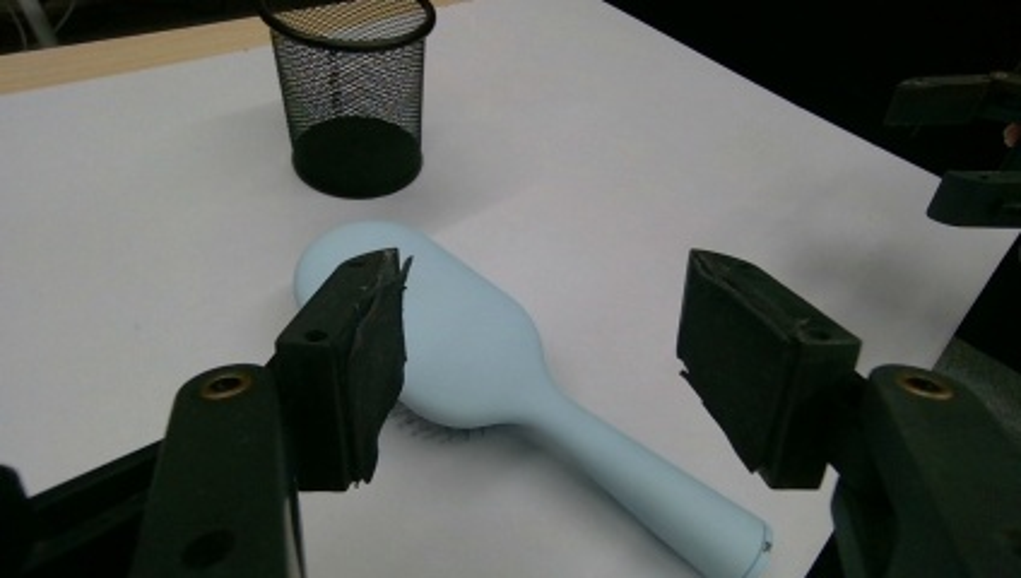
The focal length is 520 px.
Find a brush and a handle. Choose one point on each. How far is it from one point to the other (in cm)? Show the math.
Brush: at (480, 384), depth ~ 20.7 cm
Handle: at (713, 533), depth ~ 18.9 cm
Offset across the image ~ 10.0 cm
Depth offset = 20.7 - 18.9 = 1.8 cm
Total distance = sqrt(offset across the image**2 + depth offset**2) = sqrt(10.0**2 + 1.8**2) = 10.2 cm
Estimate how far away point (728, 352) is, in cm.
8.6
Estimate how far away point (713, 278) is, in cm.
9.0
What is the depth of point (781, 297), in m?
0.08
